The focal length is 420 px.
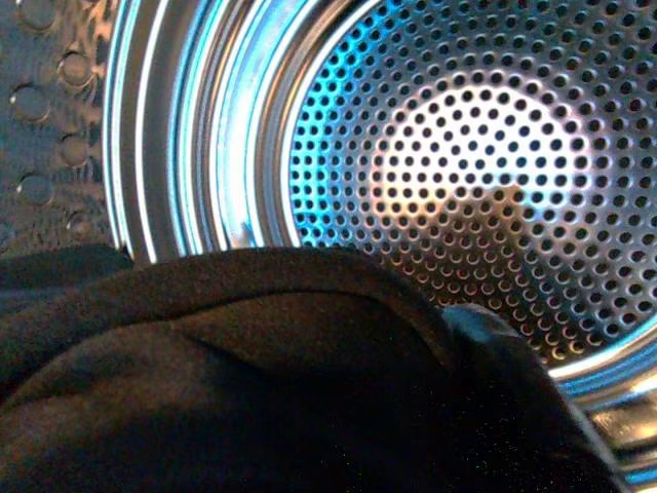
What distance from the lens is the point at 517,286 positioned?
1.141 feet

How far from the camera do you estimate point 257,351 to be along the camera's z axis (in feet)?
0.219

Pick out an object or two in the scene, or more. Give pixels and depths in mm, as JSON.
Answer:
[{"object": "perforated steel drum", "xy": [462, 154], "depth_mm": 351}]

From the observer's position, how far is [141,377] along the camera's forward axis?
0.062 metres

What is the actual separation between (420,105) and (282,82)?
0.125 metres

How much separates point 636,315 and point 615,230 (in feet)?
0.217

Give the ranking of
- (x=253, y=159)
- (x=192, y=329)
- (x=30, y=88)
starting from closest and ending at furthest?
(x=192, y=329)
(x=30, y=88)
(x=253, y=159)

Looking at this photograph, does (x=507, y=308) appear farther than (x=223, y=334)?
Yes

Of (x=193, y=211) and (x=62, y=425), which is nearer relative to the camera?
(x=62, y=425)

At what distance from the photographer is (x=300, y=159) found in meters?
0.400

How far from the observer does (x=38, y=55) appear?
290 millimetres

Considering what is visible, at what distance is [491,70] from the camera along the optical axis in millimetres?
330

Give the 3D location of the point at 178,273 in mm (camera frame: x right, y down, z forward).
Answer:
(-24, 5, 66)

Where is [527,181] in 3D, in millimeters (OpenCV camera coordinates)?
(160, -51, 332)

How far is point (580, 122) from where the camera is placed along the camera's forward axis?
312mm

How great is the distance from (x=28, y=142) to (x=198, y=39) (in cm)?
15.2

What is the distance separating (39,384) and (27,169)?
304 mm

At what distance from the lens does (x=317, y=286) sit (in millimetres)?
65
